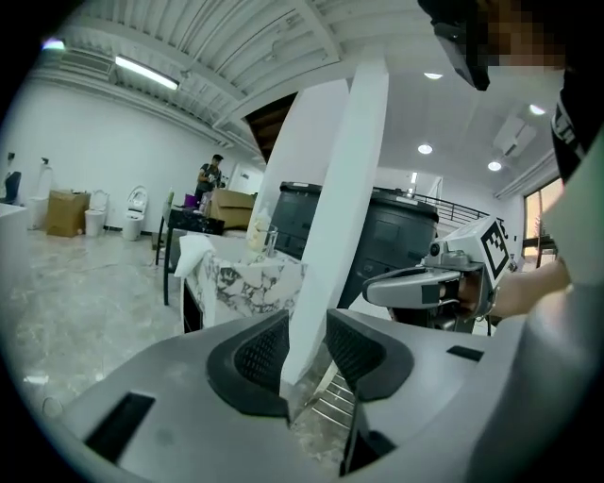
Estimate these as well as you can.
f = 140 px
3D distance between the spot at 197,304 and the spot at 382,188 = 22.7 feet
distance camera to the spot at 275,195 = 4.2 feet
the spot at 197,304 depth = 1.4 feet
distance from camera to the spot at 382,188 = 18.5 feet
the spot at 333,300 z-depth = 2.4 feet
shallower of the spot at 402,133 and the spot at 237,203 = the spot at 237,203
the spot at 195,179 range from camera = 8.9 feet
